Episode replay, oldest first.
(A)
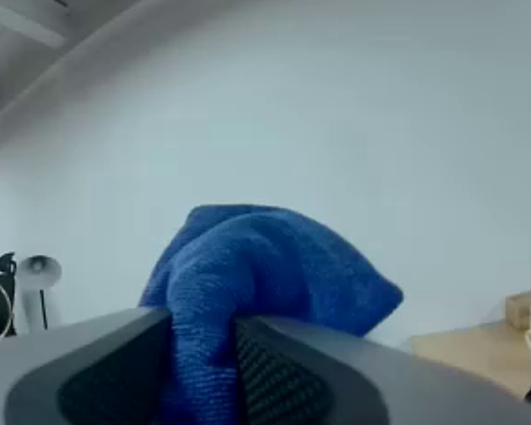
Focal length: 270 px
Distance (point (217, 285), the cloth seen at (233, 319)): 0.6 inches
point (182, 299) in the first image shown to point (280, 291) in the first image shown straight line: 1.6 inches
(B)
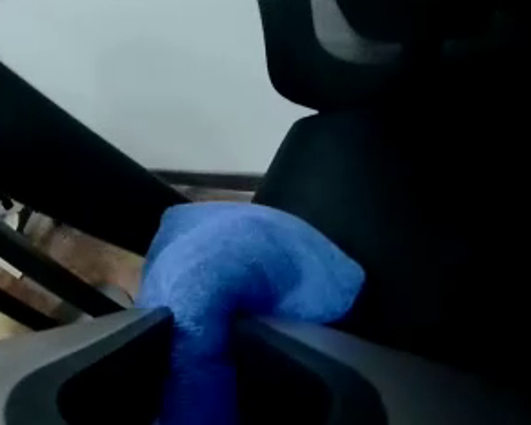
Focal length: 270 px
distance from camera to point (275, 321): 3.9 inches
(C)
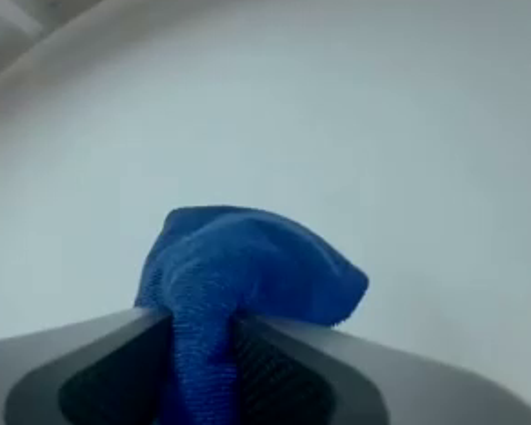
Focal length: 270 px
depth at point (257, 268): 4.5 inches
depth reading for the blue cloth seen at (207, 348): 4.0 inches
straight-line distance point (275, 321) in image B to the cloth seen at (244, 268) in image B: 0.9 inches
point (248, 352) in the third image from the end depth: 3.8 inches
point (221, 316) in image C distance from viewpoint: 4.1 inches
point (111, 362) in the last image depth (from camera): 2.6 inches
